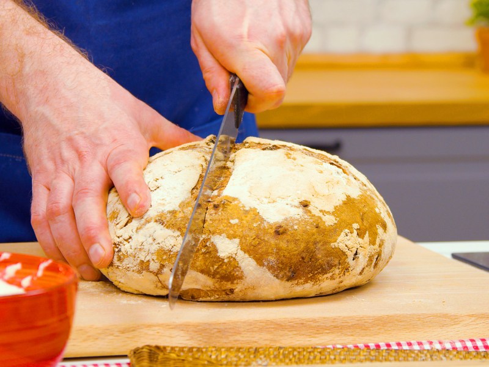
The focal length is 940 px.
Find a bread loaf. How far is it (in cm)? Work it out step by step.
Location: (254, 224)
Edge pixels: (110, 229), (393, 222)
Span in the image = √((393 - 110)² + (229 - 222)²) = 283 px
Real span ≈ 25.3 cm
Distance = focal length × real span / span in the image = 940 × 25.3 / 283 = 84.0 cm
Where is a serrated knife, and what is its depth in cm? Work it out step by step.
Location: (208, 186)
Edge pixels: (170, 307), (239, 79)
Span in the image = √((239 - 170)² + (307 - 79)²) = 238 px
Real span ≈ 21.6 cm
Distance = focal length × real span / span in the image = 940 × 21.6 / 238 = 85.3 cm
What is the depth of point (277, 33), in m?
0.981
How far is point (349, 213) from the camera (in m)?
0.856
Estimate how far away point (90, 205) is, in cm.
86.1
